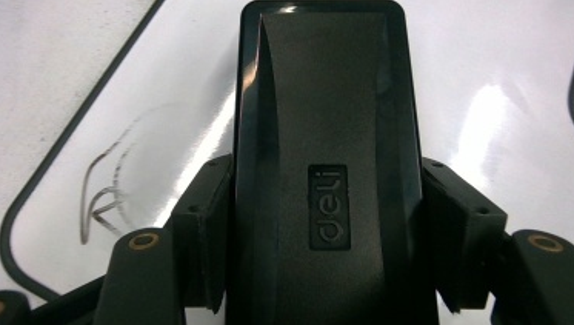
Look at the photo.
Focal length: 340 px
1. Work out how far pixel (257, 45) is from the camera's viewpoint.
3.5 inches
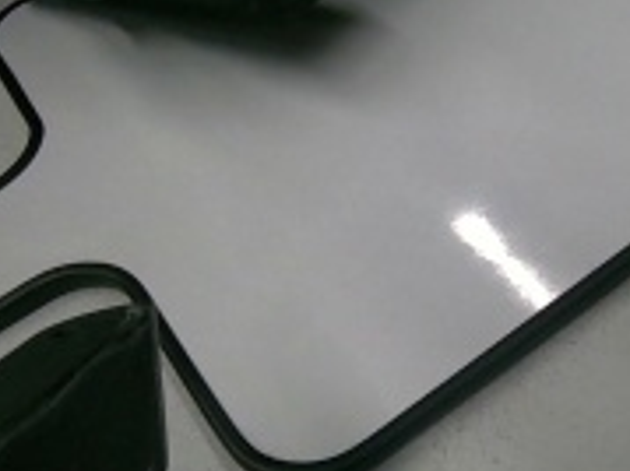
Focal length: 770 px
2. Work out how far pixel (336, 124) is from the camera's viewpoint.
7.5 inches
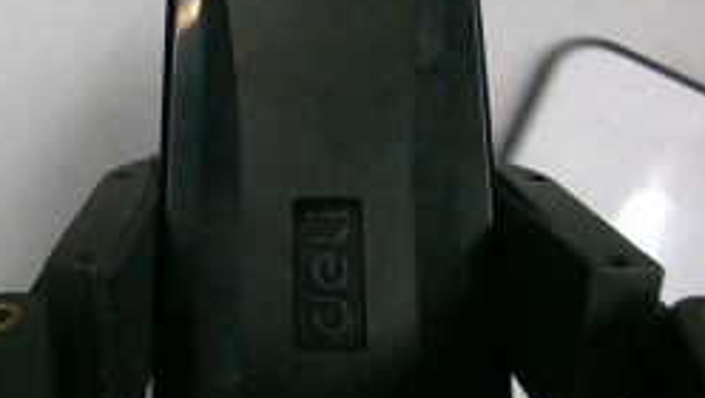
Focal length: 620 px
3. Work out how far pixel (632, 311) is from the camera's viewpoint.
2.6 inches
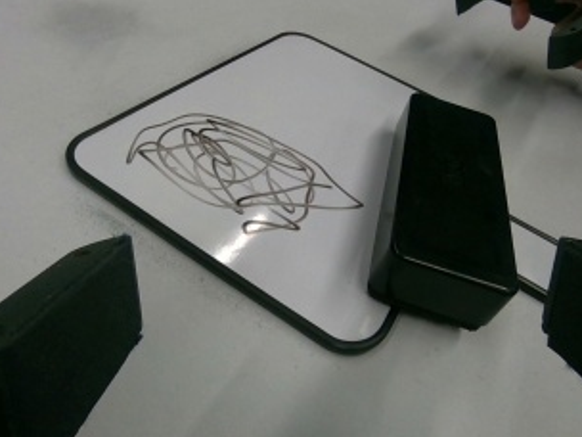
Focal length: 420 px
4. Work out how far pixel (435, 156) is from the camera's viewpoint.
7.4 inches
